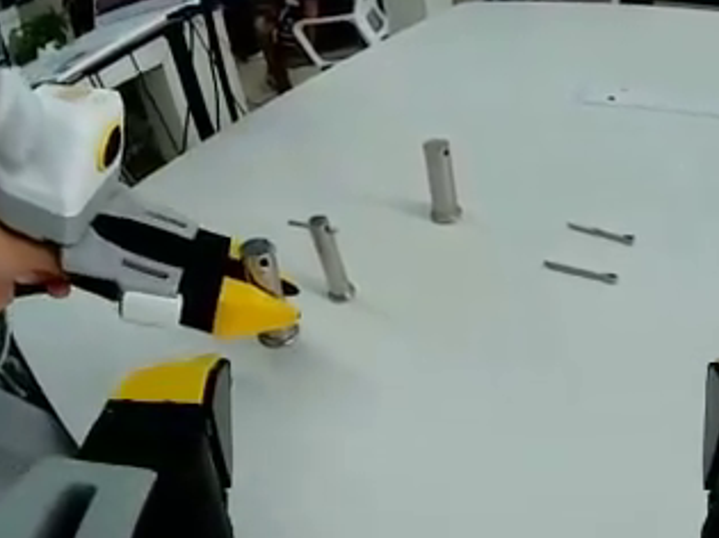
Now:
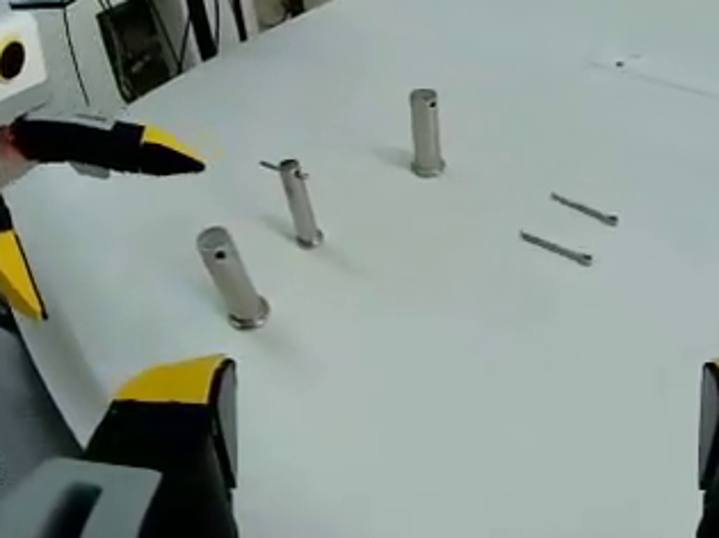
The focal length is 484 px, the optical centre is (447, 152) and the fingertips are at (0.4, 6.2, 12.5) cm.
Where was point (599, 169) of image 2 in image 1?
[605, 196]
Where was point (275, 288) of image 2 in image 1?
[308, 336]
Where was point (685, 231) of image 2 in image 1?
[695, 241]
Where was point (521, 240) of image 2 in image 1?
[544, 269]
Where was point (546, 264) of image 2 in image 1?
[568, 289]
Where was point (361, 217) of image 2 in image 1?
[388, 268]
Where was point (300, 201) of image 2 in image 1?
[330, 256]
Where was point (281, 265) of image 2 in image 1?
[315, 318]
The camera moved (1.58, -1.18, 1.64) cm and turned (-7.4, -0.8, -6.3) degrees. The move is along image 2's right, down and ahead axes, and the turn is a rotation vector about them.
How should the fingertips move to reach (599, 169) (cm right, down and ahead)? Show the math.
Same point in image 1: (605, 196)
Lens distortion: too large to triangulate
Depth by eye ≈ 36.5 cm
Right of the camera ≈ 11.9 cm
Down from the camera ≈ 1.3 cm
From the fingertips = (right, down, depth) - fingertips = (11.9, 1.3, 36.5) - (0.4, 6.2, 12.5) = (11.5, -4.9, 24.0) cm
Is that point where the fingertips would close? no
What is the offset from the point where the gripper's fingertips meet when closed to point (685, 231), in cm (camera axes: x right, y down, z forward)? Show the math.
Same point in image 1: (695, 241)
Lens distortion: too large to triangulate
Depth by eye ≈ 30.2 cm
Right of the camera ≈ 16.4 cm
Down from the camera ≈ 5.4 cm
From the fingertips = (right, down, depth) - fingertips = (16.4, 5.4, 30.2) - (0.4, 6.2, 12.5) = (16.0, -0.8, 17.7) cm
Is that point where the fingertips would close? no
